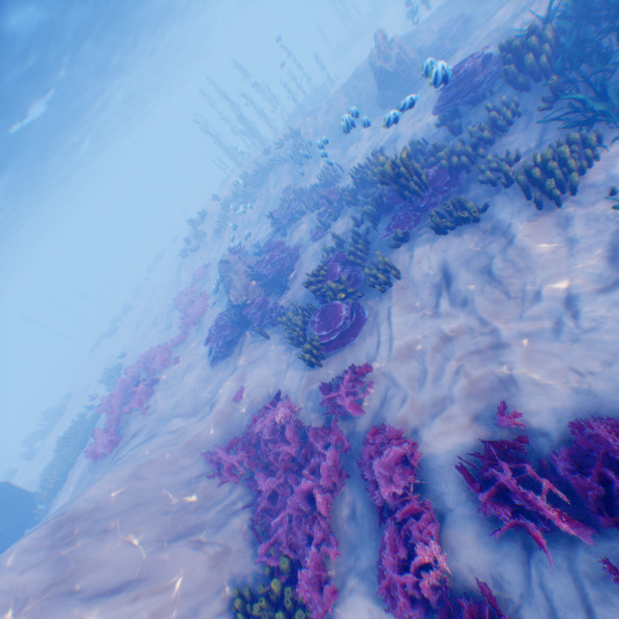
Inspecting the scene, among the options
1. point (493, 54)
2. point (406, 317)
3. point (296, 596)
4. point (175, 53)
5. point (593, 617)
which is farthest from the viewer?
point (175, 53)

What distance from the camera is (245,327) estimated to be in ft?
41.0

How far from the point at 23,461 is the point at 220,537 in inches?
1231

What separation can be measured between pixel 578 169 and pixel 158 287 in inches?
1265

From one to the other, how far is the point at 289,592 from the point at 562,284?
6993 mm

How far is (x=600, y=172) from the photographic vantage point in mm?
5926

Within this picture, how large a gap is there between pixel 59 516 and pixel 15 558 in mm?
992

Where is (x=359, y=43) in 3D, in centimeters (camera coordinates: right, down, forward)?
(554, -2962, 3441)

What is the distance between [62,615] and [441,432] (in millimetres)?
6742

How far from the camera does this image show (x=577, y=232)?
5762mm

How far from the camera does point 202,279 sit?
20734 millimetres

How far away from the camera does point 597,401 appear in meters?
4.29

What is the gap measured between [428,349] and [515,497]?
120 inches

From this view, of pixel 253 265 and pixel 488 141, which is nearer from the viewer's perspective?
pixel 488 141

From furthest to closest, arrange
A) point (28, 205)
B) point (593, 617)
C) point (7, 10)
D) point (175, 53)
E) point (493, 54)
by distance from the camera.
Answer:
point (175, 53) > point (28, 205) > point (7, 10) > point (493, 54) > point (593, 617)

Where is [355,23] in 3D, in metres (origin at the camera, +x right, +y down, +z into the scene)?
(5.78, -35.96, 38.94)

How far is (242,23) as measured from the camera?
200 ft

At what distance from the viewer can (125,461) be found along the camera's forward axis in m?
8.84

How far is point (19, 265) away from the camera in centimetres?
4816

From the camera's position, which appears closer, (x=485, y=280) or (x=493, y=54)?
(x=485, y=280)

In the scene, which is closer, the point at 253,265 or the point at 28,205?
the point at 253,265

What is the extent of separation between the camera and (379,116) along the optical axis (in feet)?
53.4

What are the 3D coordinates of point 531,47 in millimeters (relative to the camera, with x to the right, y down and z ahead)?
(5057, -5960, 7051)
